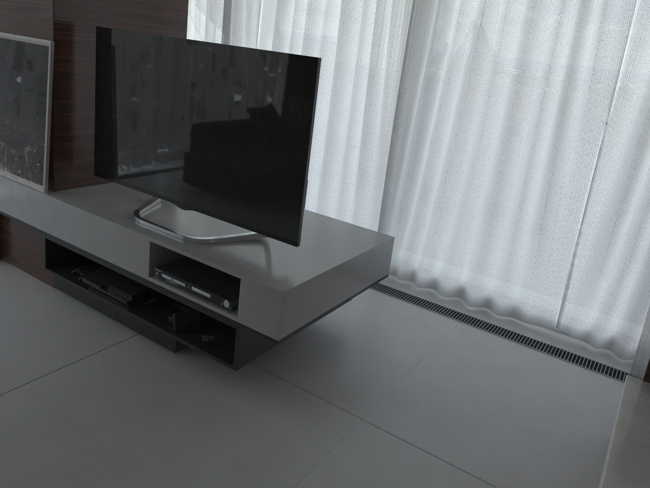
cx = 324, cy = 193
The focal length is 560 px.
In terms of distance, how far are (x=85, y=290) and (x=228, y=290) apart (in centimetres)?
84

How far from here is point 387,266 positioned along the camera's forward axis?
266 cm

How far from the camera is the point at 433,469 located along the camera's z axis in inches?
74.8

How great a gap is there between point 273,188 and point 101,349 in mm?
1023

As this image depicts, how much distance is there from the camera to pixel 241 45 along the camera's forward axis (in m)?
3.87

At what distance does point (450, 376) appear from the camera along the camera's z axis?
2.47 meters

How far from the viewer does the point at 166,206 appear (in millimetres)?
2681

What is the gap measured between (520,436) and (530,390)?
1.16 feet

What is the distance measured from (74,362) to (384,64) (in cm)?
225

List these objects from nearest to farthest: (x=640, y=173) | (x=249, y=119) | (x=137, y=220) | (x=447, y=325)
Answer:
(x=249, y=119) < (x=137, y=220) < (x=640, y=173) < (x=447, y=325)

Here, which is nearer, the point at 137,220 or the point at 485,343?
the point at 137,220

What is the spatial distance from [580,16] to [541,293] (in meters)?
1.40

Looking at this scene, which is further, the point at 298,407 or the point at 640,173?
the point at 640,173

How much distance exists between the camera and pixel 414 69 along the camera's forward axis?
3.17 metres

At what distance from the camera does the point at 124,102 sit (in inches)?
99.9

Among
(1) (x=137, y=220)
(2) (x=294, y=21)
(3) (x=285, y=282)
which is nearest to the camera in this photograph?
(3) (x=285, y=282)

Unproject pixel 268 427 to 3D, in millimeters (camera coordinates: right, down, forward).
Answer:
(-201, 835, 2004)

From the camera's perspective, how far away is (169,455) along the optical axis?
1818 mm

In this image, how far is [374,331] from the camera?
278cm

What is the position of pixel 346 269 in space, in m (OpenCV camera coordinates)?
(0.09, 0.31, 2.30)

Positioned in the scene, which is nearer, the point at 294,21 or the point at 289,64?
the point at 289,64

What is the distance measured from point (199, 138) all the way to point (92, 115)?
30.9 inches

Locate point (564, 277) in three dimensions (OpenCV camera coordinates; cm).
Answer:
(124, 43, 289)
